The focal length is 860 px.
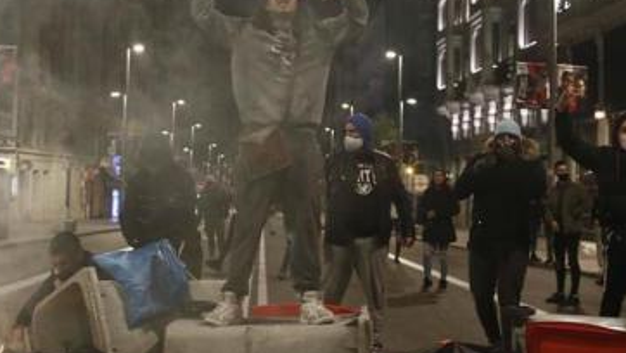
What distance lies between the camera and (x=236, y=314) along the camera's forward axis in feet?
14.8

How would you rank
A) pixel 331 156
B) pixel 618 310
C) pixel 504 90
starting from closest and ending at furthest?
pixel 618 310 < pixel 331 156 < pixel 504 90

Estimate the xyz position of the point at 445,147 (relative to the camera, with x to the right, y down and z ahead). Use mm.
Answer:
(8519, -1842, 55122)

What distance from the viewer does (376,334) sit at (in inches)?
249

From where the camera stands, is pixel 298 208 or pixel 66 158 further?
pixel 66 158

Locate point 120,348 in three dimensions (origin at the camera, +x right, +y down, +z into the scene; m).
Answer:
(-1.00, 0.89, 4.46)

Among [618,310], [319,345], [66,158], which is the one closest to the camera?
[319,345]

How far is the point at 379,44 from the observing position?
4481 centimetres

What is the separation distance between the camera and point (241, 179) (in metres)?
4.67

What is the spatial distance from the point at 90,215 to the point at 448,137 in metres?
24.4

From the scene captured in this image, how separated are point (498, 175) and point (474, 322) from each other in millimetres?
2804

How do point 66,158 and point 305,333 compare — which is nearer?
point 305,333

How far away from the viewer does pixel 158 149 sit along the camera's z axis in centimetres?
725

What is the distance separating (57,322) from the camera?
4.76m

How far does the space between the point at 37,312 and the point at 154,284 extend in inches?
25.9

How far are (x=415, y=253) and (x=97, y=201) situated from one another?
20433 millimetres

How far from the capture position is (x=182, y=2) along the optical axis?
22.2 feet

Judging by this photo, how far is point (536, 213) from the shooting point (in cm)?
627

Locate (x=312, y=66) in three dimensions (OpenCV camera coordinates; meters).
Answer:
(0.00, -0.59, 4.54)

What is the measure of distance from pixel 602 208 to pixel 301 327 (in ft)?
7.19

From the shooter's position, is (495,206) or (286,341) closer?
(286,341)

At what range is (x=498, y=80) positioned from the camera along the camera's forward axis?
127ft

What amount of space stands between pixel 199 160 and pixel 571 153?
703 inches
